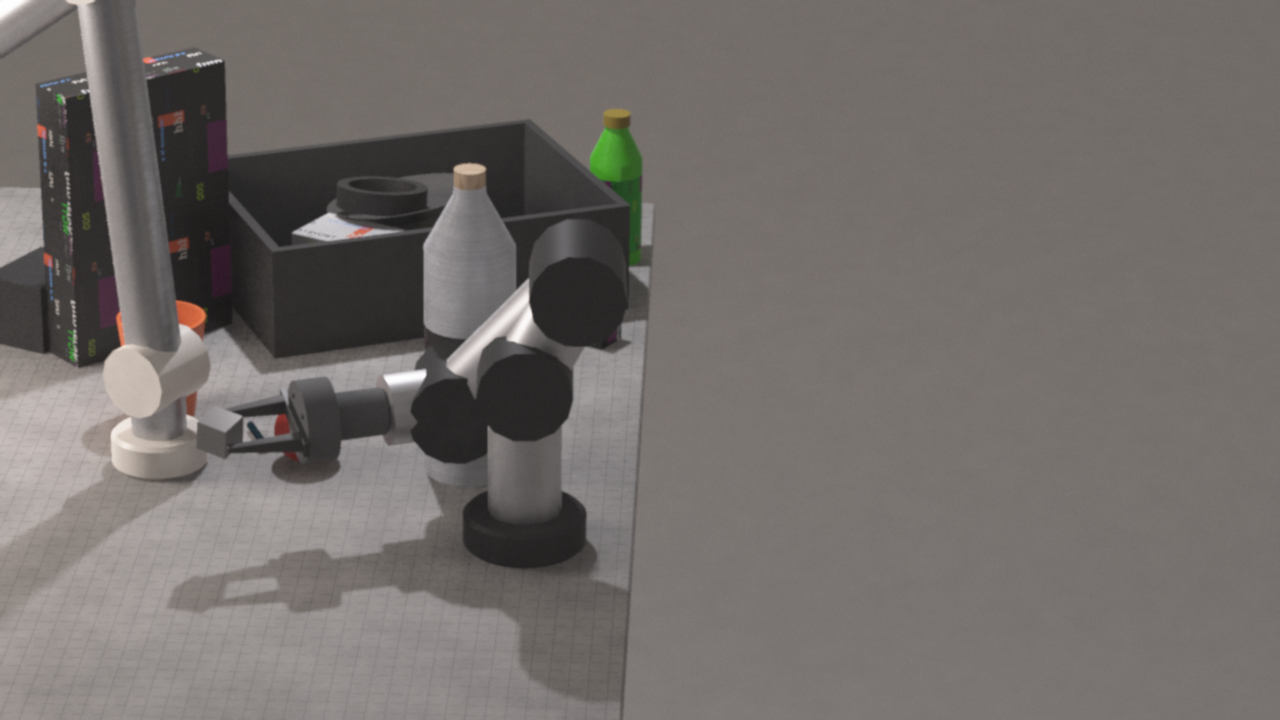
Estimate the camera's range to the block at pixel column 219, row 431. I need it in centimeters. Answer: 338 centimetres
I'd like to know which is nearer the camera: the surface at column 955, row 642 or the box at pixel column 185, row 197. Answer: the box at pixel column 185, row 197
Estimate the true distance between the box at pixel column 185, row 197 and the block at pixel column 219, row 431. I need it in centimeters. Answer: 53 centimetres
